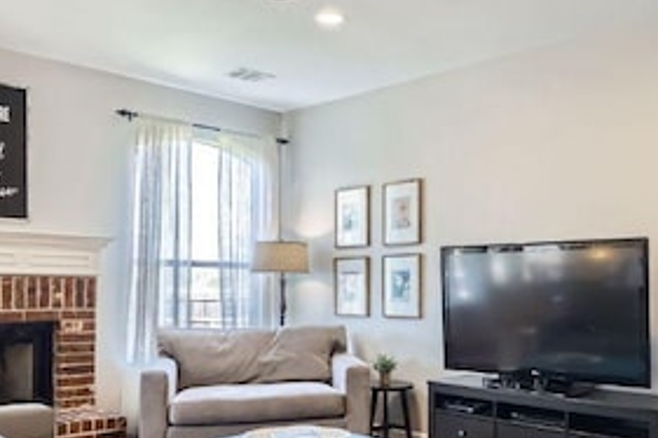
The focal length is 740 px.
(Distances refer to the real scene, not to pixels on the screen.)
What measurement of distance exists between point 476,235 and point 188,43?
2.12 meters

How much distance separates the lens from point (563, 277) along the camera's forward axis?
389cm

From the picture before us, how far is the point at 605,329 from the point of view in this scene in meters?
3.68

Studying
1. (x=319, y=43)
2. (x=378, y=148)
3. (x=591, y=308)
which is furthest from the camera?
(x=378, y=148)

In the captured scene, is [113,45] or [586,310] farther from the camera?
[113,45]

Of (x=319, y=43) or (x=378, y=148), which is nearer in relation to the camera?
(x=319, y=43)

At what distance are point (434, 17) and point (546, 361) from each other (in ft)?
6.45

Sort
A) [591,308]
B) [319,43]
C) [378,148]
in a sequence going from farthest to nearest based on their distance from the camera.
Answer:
[378,148] → [319,43] → [591,308]

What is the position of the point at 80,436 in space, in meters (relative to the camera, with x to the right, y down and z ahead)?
(-1.50, 1.34, 4.53)

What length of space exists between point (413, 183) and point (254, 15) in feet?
5.50

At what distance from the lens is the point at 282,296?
239 inches

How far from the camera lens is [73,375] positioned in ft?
15.6

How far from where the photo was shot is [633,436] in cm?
340

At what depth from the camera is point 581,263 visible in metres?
3.81

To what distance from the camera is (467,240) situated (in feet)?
15.7

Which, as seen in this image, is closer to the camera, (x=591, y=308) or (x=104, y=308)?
(x=591, y=308)

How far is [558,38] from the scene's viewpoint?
430 cm

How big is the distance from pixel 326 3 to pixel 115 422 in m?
2.85

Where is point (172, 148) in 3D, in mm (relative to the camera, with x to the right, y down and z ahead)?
(-1107, -484, 5475)

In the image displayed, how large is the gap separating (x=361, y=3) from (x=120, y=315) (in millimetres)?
2711

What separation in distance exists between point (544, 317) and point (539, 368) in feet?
0.95

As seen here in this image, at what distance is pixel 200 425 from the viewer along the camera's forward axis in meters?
4.28

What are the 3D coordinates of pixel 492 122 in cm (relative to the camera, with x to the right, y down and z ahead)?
(105, -60, 469)
